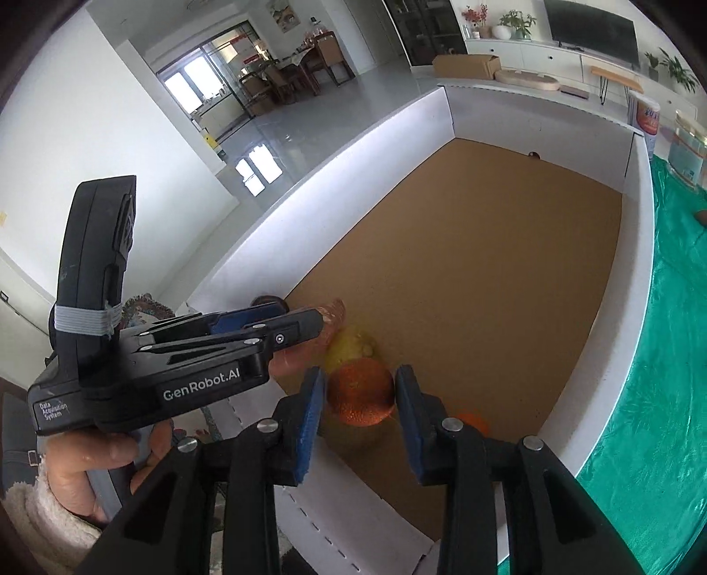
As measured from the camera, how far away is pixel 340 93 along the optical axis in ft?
8.742

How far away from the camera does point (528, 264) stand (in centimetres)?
21.9

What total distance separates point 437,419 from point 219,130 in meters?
5.164

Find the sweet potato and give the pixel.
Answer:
(334, 310)

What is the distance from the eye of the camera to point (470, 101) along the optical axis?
29.0 centimetres

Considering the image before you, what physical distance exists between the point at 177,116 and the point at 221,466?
3.147 meters

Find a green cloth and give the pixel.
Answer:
[663, 398]

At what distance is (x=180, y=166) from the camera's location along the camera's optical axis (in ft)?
4.346

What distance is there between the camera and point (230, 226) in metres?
1.797

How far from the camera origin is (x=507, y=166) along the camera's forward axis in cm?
28.9

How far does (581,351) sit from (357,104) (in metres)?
2.880

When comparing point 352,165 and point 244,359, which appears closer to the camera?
point 244,359

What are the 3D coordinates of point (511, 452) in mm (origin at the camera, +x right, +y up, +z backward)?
(49, -47, -67)

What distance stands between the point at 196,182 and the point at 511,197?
1886mm

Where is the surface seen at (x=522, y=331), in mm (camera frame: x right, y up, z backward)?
(136, -23, -193)

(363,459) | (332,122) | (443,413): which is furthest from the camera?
(332,122)

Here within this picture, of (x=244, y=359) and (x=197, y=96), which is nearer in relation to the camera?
(x=244, y=359)

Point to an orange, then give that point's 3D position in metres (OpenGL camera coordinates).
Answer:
(360, 392), at (0.001, -0.035, -0.105)

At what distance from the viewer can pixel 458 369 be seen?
0.201 metres

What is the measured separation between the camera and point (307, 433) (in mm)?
80
